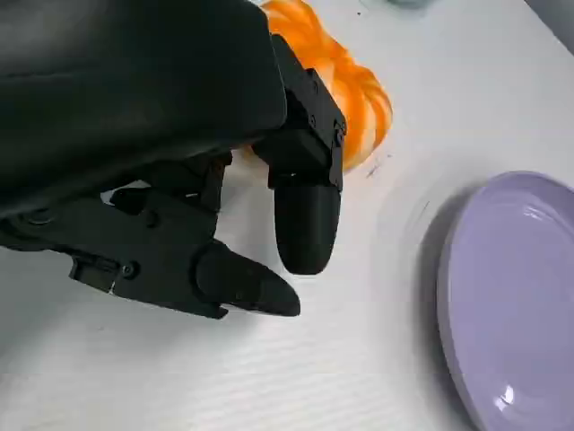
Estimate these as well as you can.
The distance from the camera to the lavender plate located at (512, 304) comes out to 24 cm.
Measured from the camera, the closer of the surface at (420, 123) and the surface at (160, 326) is the surface at (160, 326).
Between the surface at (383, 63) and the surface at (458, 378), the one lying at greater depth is the surface at (383, 63).
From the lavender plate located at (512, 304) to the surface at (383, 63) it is 19 cm.
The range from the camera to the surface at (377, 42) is 26 cm.
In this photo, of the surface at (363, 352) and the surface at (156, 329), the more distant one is the surface at (363, 352).
